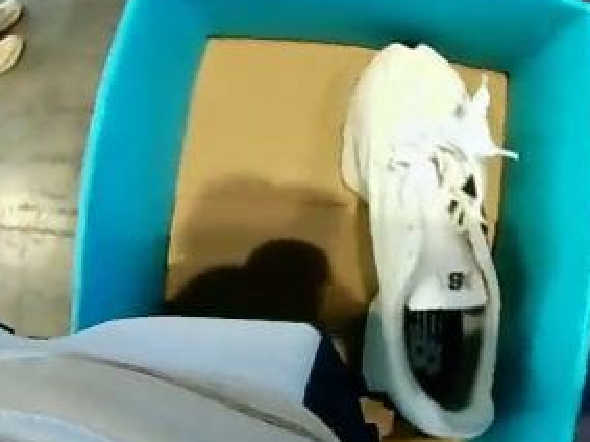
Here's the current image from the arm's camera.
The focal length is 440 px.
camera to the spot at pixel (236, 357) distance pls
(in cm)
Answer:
11.0
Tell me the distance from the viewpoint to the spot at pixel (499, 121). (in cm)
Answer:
35.9
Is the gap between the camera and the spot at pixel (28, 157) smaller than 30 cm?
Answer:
No
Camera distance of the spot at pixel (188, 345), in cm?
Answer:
11.2
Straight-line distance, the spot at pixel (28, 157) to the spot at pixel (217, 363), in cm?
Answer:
39.5
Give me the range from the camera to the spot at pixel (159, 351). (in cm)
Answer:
10.8
